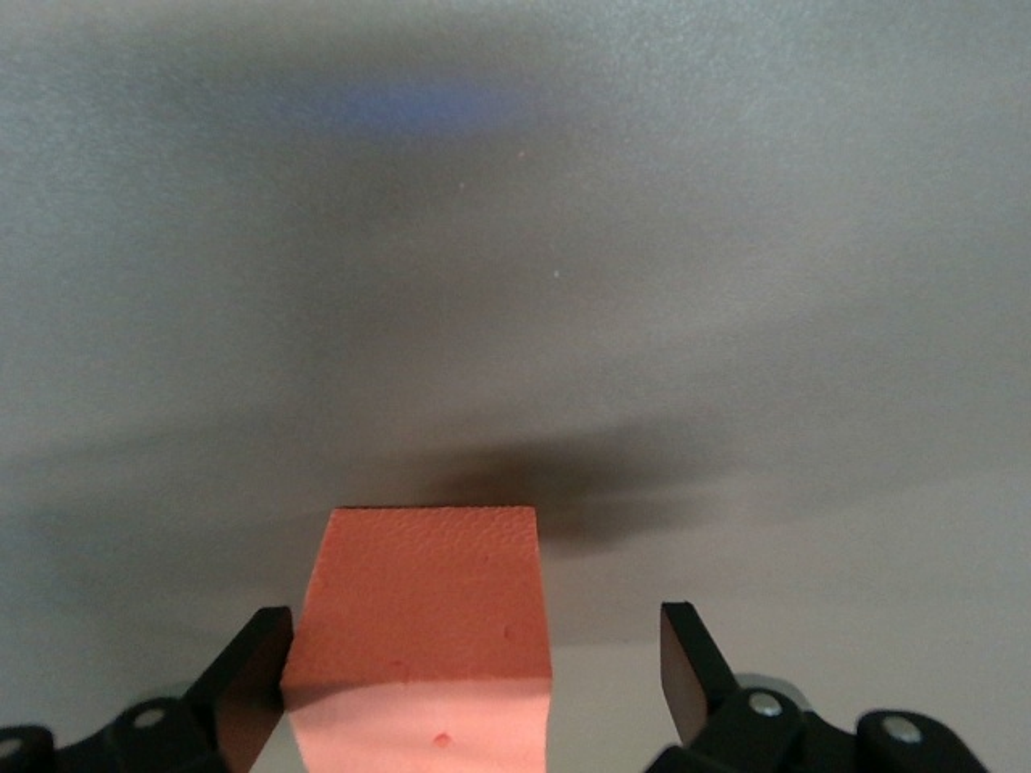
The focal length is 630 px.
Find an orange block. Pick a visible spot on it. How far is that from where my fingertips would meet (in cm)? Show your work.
Where the fingertips would meet: at (478, 615), depth ≈ 16.4 cm
Orange block: at (416, 672), depth ≈ 13.4 cm
Ahead = object depth - fingertip depth = 13.4 - 16.4 = -3.0 cm
Right of the fingertips ≈ -1.1 cm
Down from the fingertips ≈ 0.1 cm
Distance = √(ahead² + right² + down²) = √((-3.0)² + (-1.1)² + 0.1²) = 3.2 cm
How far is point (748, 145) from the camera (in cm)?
14.0
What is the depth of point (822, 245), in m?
0.151
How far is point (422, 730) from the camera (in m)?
0.139
